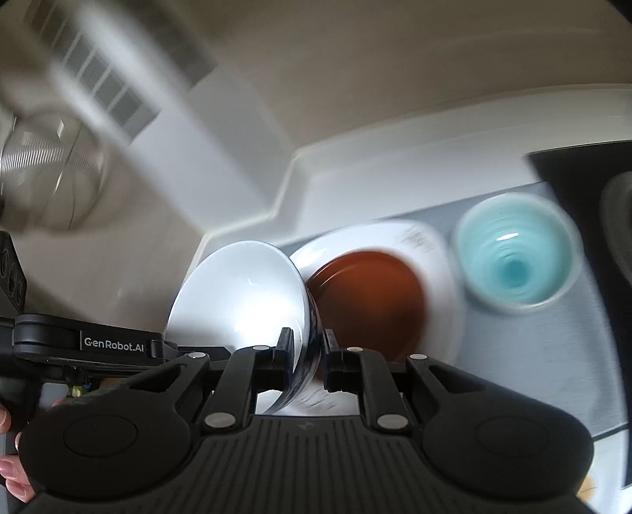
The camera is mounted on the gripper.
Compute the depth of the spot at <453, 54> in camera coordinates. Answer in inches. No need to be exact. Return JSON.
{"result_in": 12}
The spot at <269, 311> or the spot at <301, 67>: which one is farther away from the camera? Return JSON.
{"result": "spot at <301, 67>"}
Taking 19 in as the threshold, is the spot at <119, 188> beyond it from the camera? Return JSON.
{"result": false}
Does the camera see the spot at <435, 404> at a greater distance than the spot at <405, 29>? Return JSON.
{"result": false}
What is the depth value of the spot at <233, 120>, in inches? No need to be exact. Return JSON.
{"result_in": 15}
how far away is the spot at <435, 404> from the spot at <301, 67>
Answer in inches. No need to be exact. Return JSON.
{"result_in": 18}
